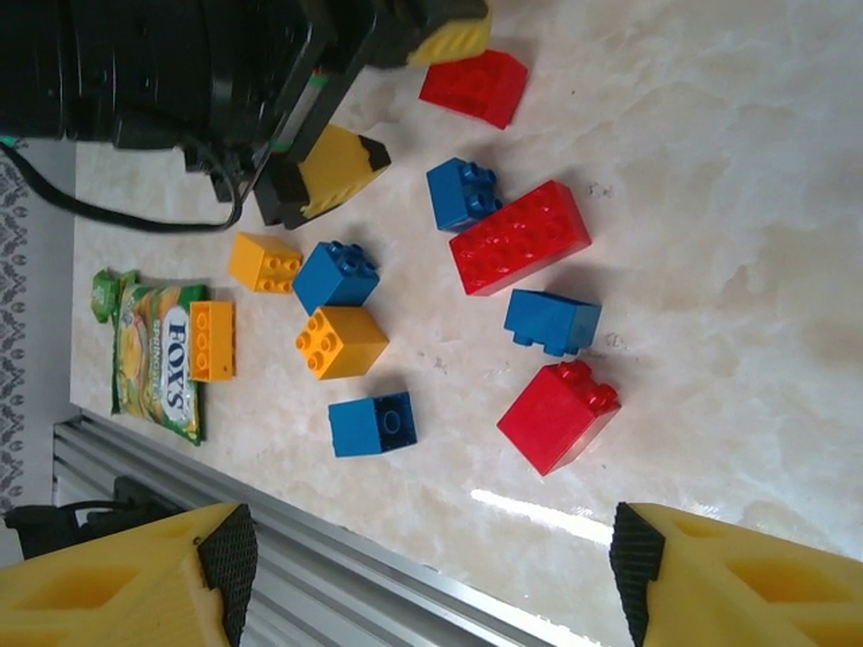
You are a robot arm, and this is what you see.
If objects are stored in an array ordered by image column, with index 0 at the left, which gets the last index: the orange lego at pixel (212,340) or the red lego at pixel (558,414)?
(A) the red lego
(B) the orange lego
(A) the red lego

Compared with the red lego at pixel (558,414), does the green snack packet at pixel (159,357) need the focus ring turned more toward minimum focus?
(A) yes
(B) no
(B) no

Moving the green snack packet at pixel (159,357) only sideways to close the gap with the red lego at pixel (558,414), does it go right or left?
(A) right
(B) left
(A) right

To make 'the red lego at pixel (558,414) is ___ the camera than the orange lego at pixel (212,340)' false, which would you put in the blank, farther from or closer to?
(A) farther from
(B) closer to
(A) farther from

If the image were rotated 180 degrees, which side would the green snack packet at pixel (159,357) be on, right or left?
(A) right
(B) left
(A) right

